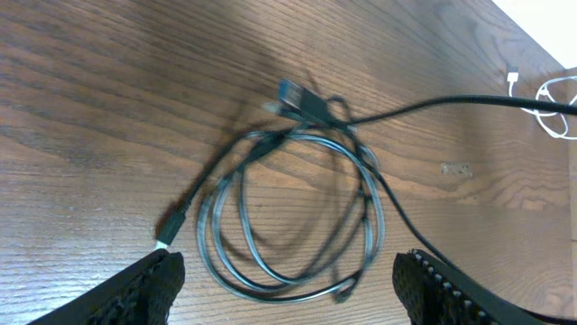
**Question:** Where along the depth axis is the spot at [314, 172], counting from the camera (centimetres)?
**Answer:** It's roughly 26.7 centimetres from the lens.

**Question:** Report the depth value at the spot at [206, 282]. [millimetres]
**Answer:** It's roughly 209 millimetres from the lens.

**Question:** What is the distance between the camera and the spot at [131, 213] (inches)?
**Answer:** 7.3 inches or so.

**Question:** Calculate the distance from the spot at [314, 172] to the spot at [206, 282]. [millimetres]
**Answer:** Around 126 millimetres, point to point.

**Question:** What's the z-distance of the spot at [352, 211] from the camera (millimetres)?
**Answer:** The depth is 290 millimetres.

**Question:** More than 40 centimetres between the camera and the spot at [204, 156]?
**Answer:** no

